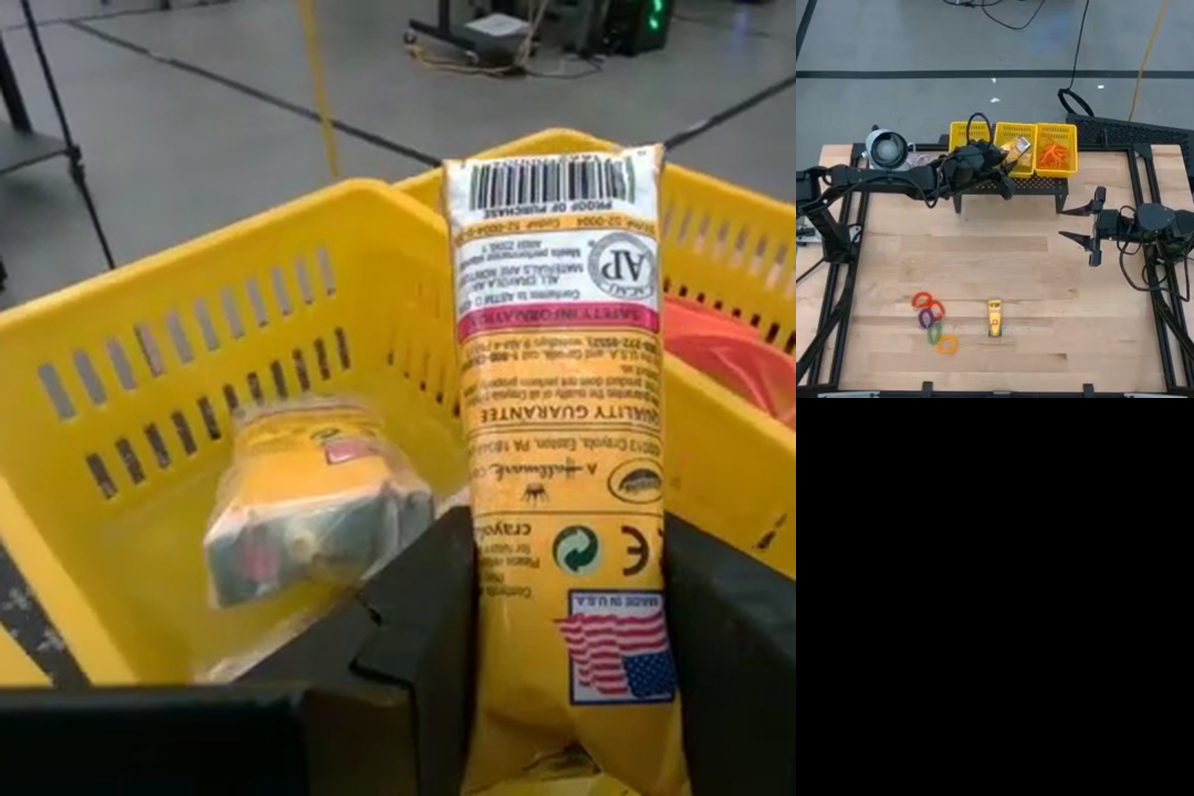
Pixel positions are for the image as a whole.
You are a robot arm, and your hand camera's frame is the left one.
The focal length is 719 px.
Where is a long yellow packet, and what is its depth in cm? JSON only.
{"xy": [558, 377], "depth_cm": 9.1}
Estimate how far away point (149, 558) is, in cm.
17.2
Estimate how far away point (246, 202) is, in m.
2.53
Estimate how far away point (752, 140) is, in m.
3.23
